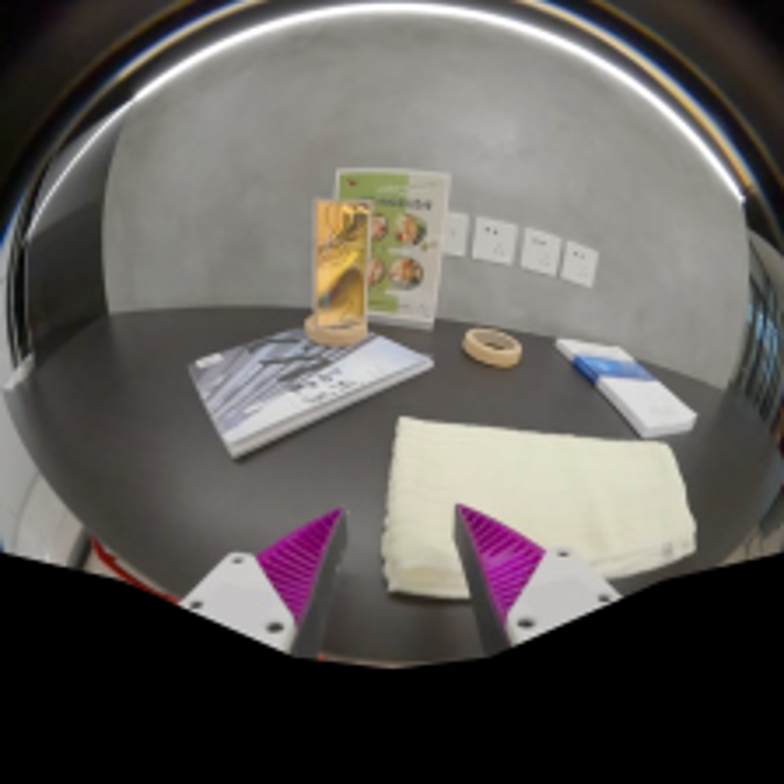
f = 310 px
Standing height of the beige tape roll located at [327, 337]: 0.038 m
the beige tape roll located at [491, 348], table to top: 0.029 m
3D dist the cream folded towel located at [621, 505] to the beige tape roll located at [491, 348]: 0.362 m
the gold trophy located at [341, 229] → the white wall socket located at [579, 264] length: 0.501 m
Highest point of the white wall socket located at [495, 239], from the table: 0.226 m
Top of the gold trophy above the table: 0.224 m
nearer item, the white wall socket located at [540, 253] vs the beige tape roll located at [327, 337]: The beige tape roll
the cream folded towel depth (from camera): 0.220 m
